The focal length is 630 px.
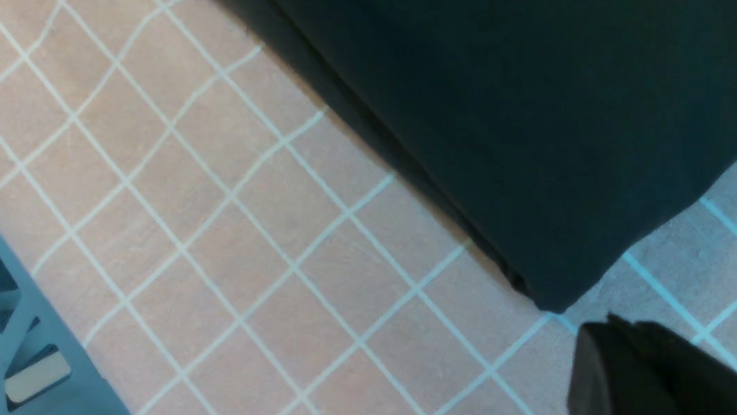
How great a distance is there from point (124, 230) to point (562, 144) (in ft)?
0.725

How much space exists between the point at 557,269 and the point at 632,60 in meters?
0.092

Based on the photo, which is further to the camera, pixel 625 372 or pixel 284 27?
pixel 284 27

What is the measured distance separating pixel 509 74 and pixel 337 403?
6.75 inches

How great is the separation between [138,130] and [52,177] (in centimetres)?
5.4

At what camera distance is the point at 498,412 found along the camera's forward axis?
286mm

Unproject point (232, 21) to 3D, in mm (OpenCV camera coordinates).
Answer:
(-69, -95, 324)

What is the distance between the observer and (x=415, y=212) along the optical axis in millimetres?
299

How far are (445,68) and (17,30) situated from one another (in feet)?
0.784

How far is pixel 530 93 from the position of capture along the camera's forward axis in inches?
10.49

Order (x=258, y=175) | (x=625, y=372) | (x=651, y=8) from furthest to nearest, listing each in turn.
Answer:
(x=258, y=175) → (x=651, y=8) → (x=625, y=372)

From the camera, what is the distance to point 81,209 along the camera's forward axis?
33.6 centimetres

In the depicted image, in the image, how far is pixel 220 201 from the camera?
32.0 centimetres

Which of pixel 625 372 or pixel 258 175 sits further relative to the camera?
pixel 258 175

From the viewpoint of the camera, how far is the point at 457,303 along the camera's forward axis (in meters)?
0.292

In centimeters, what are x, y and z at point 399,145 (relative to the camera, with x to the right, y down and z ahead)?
(1.5, -2.9, 29.8)

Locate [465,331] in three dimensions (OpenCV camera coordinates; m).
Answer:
(0.045, 0.057, 0.291)

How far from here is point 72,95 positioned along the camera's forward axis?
13.43 inches

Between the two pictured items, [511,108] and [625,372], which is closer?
[625,372]

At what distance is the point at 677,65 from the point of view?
0.834 ft

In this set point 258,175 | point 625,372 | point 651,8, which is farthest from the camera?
point 258,175

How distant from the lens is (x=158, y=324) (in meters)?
0.324

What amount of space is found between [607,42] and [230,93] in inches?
7.12
